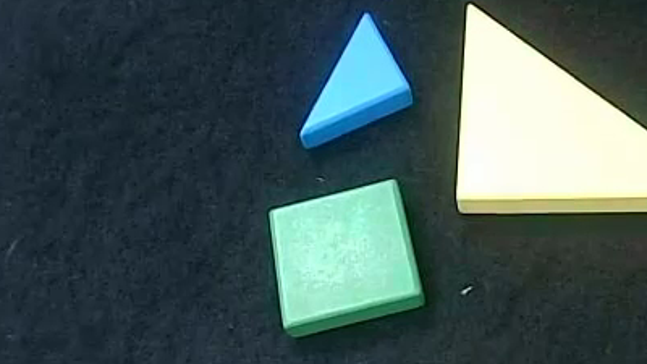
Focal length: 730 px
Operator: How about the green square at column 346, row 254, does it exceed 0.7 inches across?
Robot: yes
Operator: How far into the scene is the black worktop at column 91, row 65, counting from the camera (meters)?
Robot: 0.234 meters
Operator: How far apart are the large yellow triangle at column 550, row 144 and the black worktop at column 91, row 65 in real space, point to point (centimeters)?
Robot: 14.8 centimeters
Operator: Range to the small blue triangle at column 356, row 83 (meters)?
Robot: 0.209 meters
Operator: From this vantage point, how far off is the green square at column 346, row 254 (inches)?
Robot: 7.3 inches
